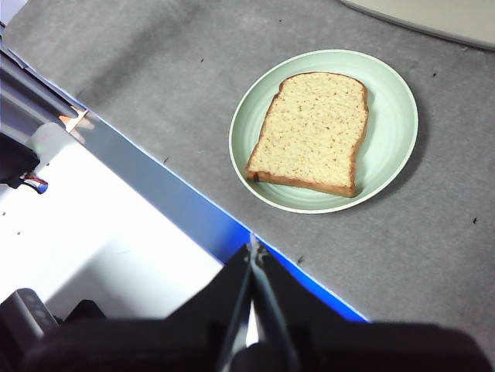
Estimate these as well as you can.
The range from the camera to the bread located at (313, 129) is 14.8 inches.
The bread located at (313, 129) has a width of 4.3 inches.
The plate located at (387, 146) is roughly 7.8 inches across.
